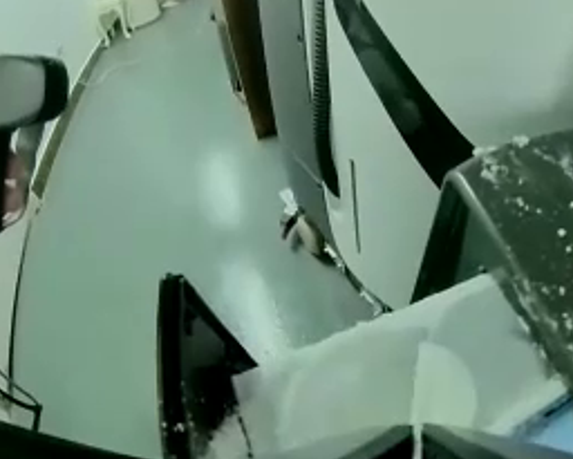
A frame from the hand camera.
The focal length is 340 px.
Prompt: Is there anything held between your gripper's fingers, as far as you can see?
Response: Nothing clearly visible

Prompt: Could you estimate how far point (363, 101) is from the camera in cm?
Response: 43.4

Prompt: I want to know how far the spot seen at (289, 372) is from the camera. In cm, please.
Response: 13.4

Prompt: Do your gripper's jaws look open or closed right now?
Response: They look open

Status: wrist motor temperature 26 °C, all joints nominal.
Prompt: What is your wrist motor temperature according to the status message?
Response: 26 °C

Prompt: Compute the depth of point (119, 128) in camera coordinates. In cm, please.
Response: 205.9

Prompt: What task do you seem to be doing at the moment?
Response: It isn't clear, but I seem to be working close to a pale, appliance-like object that stands on a shiny floor.

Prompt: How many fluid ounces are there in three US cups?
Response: Three US cups hold 24 US fluid ounces.

